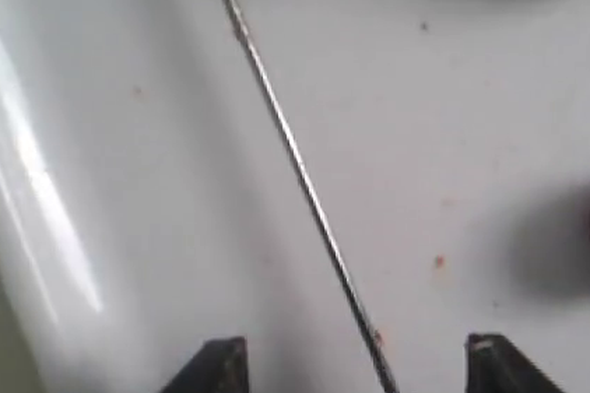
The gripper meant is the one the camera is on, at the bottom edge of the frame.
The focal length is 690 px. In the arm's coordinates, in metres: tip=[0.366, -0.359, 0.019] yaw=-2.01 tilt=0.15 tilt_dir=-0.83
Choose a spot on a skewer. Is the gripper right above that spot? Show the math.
Skewer: at (389, 388)
Spot straight below the gripper: (348, 323)
Offset right in the picture ≈ 0.008 m
Offset up in the picture ≈ -0.014 m
Picture right, in the arm's axes = (cos(yaw), sin(yaw)) = (cos(-2.01), sin(-2.01)) = (-0.425, -0.905)
Picture up, in the arm's axes = (-sin(yaw), cos(yaw)) = (0.905, -0.425)
Move = offset right × picture right + offset up × picture up = 0.008 × (-0.425, -0.905) + (-0.014) × (0.905, -0.425) = (-0.016, -0.001) m
Target = tip + move = (0.366, -0.359) + (-0.016, -0.001) = (0.350, -0.360) m
Distance to move = √((-0.016)² + (-0.001)²) = 0.016 m
Lined up (within 0.02 m)? 0.016 < 0.02, so yes
